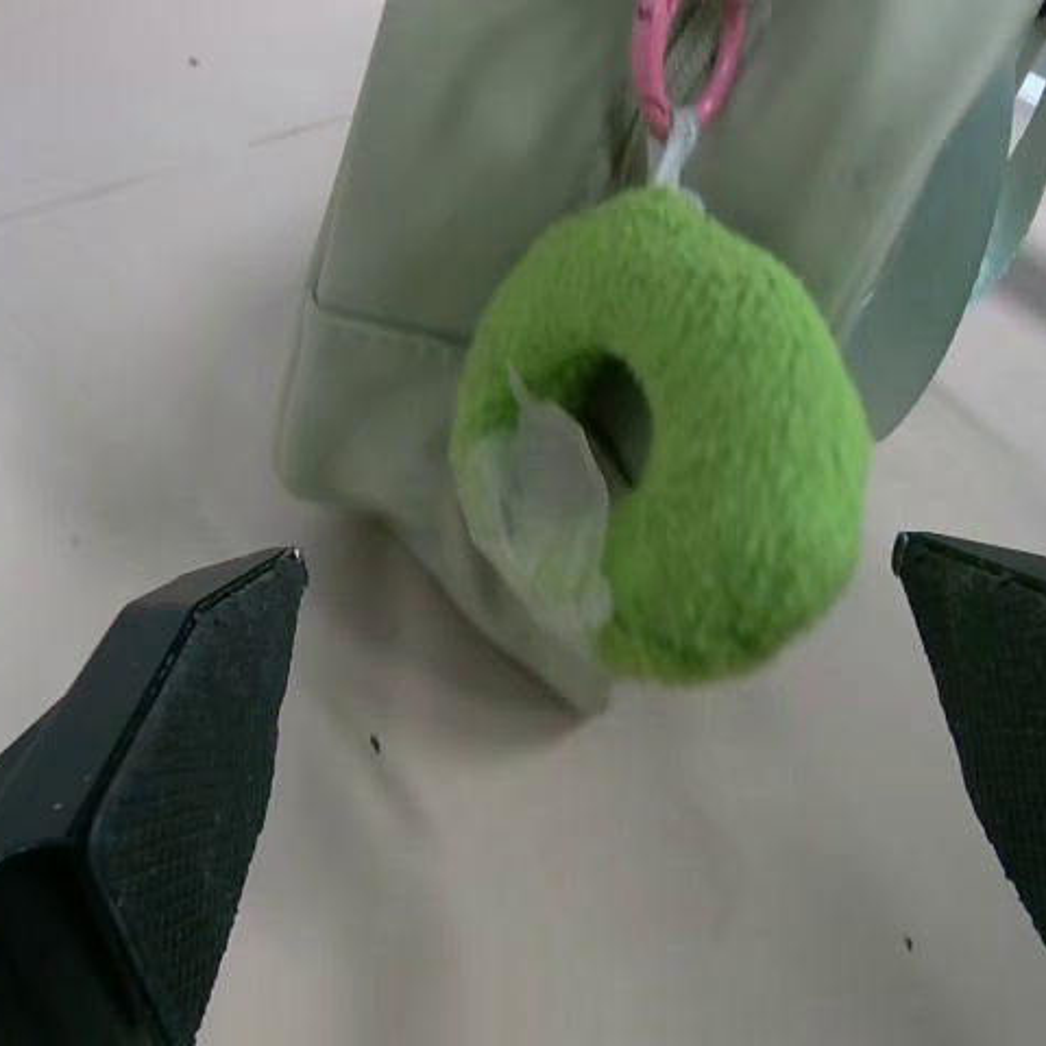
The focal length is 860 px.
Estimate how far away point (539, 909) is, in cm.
15.8
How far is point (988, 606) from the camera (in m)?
0.085
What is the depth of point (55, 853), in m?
0.055
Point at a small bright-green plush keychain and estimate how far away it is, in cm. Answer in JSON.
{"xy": [680, 576], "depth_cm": 9.0}
